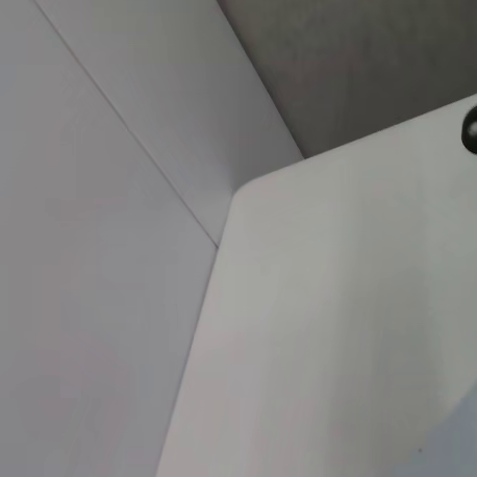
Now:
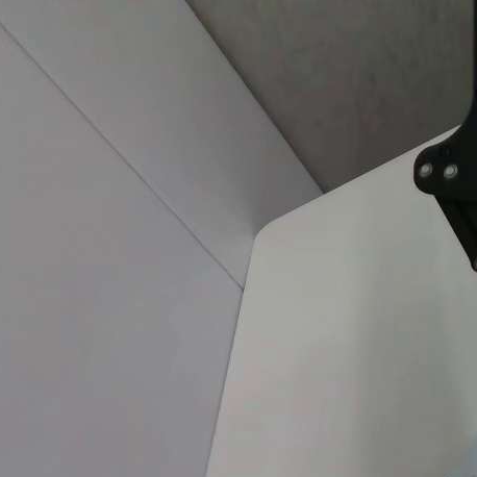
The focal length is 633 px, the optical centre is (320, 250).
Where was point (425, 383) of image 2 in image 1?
[408, 361]
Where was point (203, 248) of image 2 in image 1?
[181, 201]
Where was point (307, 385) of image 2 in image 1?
[282, 353]
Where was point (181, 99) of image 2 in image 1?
[168, 40]
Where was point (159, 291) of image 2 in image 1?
[133, 240]
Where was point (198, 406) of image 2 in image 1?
[164, 365]
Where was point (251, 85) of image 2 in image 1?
[240, 36]
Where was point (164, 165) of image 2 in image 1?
[146, 108]
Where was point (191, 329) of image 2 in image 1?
[162, 284]
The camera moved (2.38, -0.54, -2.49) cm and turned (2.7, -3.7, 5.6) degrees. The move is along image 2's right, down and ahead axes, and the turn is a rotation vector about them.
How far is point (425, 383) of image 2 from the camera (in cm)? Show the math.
Same point in image 1: (408, 361)
Lens distortion: small
With the camera's turn undone = (408, 361) rotated by (-2.7, 3.7, -5.6) degrees = (463, 382)
Parallax in x = 463 − 425 = 38 px
Pixels from centre = 463 − 320 = 143 px
Depth = (focal length × move right − pixels from centre × move ahead) / parallax = (633 × 2.38 − 143 × (-2.49)) / 38 = (1506.54 − (-356.07)) / 38 = 1862.61 / 38 = 49.0 cm
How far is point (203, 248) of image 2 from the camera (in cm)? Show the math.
Same point in image 1: (181, 201)
Lens distortion: small
With the camera's turn undone = (181, 201) rotated by (-2.7, 3.7, -5.6) degrees = (221, 243)
Parallax in x = 221 − 203 = 18 px
Pixels from centre = 221 − 320 = -99 px
Depth = (focal length × move right − pixels from centre × move ahead) / parallax = (633 × 2.38 − (-99) × (-2.49)) / 18 = (1506.54 − 246.51) / 18 = 1260.03 / 18 = 70.0 cm
